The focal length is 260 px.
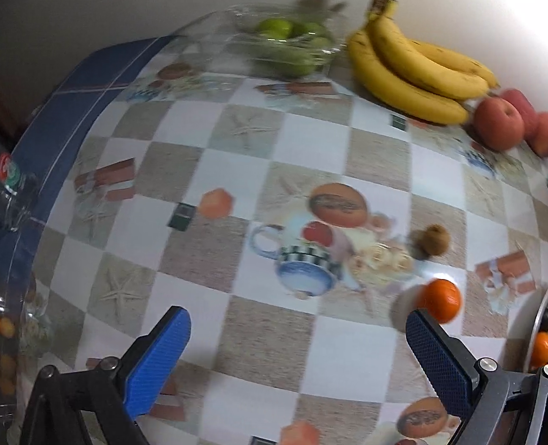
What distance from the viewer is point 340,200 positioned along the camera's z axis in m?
0.22

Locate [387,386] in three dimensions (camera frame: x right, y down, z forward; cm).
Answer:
(8.5, 12.6, 15.6)

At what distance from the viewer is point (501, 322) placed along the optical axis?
0.16 metres

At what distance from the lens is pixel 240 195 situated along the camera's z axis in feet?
0.73

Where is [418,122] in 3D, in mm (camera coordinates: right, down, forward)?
(166, -120, 253)

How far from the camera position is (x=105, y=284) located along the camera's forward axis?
0.20 meters

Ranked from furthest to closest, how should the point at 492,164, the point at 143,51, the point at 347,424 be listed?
the point at 143,51
the point at 492,164
the point at 347,424

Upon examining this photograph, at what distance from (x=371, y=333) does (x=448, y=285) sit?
0.232ft

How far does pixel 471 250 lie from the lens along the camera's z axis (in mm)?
194

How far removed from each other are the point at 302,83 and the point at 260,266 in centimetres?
22.2

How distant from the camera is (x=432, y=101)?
23.0 cm

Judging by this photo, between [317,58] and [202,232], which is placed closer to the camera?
[202,232]

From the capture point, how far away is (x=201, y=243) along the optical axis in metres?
0.21

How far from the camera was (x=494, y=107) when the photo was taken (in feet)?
0.68

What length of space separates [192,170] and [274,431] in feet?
0.76

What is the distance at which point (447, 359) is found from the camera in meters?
0.07

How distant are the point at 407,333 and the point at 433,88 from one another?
0.865 feet

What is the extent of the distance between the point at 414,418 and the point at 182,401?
0.19m

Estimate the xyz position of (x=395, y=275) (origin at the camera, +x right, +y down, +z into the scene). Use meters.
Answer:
(0.098, 0.043, 0.191)

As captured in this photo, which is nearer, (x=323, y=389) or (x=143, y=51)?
(x=323, y=389)

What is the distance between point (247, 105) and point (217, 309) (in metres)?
0.21

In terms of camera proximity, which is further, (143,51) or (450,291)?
(143,51)

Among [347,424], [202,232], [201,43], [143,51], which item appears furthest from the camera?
[143,51]
